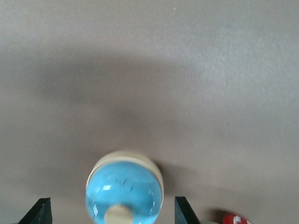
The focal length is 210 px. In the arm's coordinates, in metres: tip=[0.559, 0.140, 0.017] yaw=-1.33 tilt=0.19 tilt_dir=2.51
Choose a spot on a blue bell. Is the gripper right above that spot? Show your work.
Blue bell: at (125, 197)
Spot straight below the gripper: (112, 200)
Error right in the image: about 0.013 m
Error up in the image: about 0.016 m
Image right, in the arm's axes = (cos(yaw), sin(yaw)) = (cos(-1.33), sin(-1.33)) = (0.238, -0.971)
Image up, in the arm's axes = (-sin(yaw), cos(yaw)) = (0.971, 0.238)
Move = error right * image right + error up * image up = 0.013 * (0.238, -0.971) + 0.016 * (0.971, 0.238) = (0.019, -0.009) m
Target = tip + move = (0.559, 0.140) + (0.019, -0.009) = (0.578, 0.131) m
Distance to move = sqrt(0.019^2 + (-0.009)^2) = 0.021 m
Lined up (within 0.02 m)? 0.021 >= 0.02, so no
